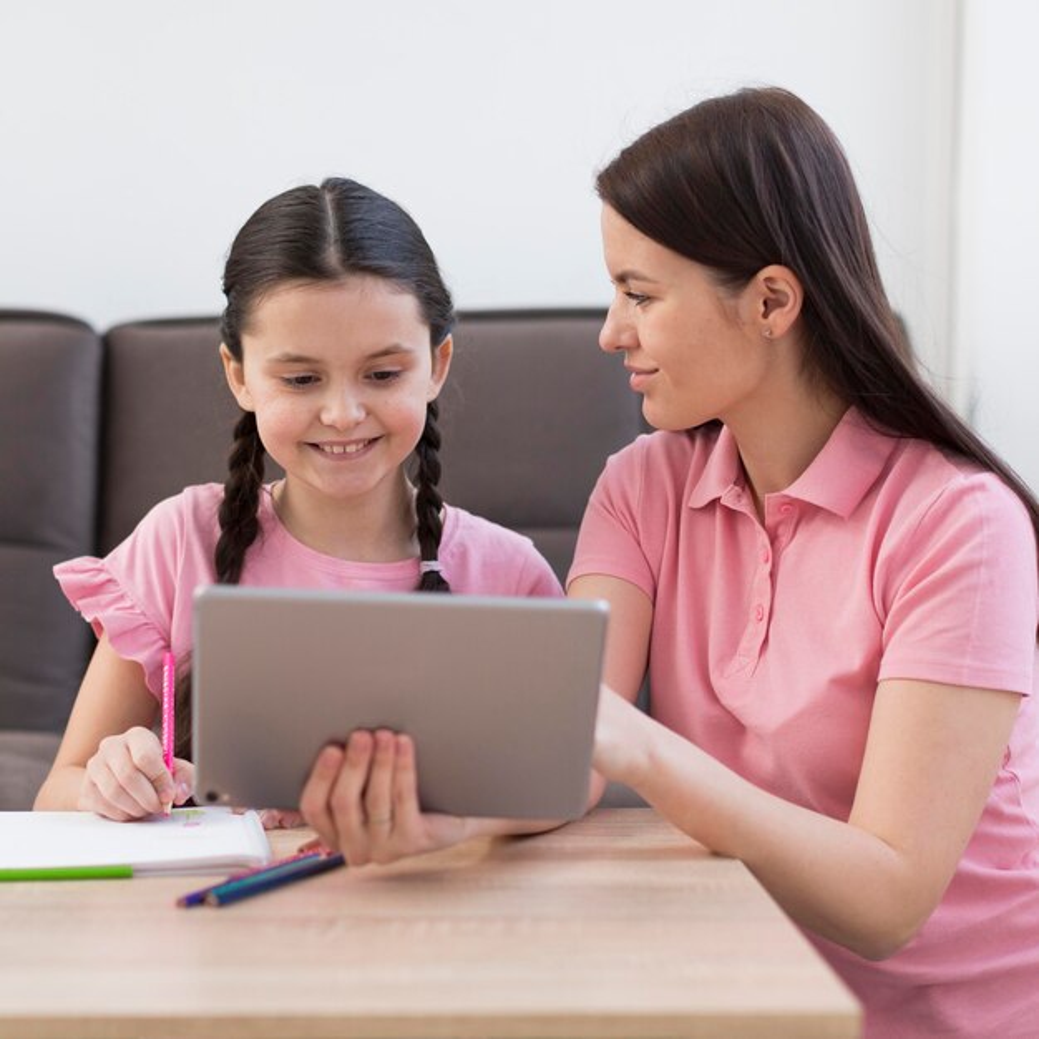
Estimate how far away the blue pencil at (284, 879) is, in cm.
96.9
